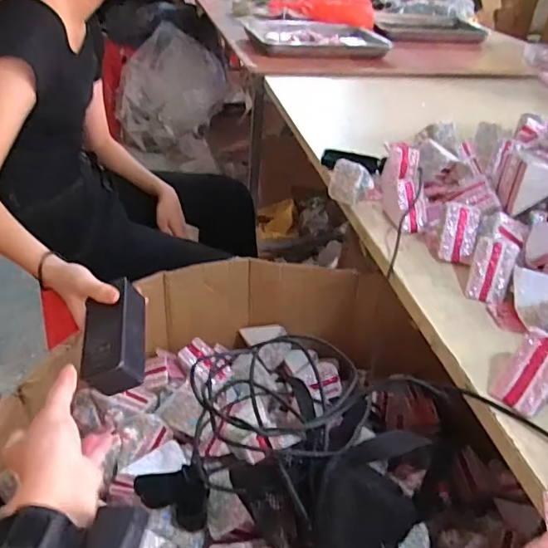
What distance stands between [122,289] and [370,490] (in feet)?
1.153

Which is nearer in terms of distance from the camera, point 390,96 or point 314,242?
point 390,96

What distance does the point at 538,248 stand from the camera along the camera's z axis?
2.246 feet

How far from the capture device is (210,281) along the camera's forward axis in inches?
32.28

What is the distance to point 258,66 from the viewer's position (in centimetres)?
137.5

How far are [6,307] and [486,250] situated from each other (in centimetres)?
148.9

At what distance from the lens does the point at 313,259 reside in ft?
5.859

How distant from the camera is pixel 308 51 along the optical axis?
152.3 cm

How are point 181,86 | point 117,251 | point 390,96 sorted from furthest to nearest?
point 181,86 > point 390,96 > point 117,251

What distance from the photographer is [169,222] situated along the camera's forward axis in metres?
1.126

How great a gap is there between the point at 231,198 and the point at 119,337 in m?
0.878

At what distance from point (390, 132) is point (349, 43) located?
0.436m

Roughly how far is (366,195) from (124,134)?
2.044 meters

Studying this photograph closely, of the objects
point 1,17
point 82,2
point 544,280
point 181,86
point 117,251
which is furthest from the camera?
point 181,86

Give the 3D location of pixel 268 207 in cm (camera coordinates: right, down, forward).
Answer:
(-2.1, -26.0, 195.7)

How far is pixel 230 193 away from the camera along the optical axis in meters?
1.380

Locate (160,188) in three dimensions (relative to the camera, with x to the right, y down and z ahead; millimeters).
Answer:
(-254, -191, 1114)

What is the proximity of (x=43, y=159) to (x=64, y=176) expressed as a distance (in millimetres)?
49

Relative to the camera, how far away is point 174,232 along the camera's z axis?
3.722 ft

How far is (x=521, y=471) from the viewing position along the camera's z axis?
493 millimetres

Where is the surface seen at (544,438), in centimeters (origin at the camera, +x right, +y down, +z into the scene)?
(27.5, 16.8, 50.6)

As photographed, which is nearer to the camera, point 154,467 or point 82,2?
point 154,467
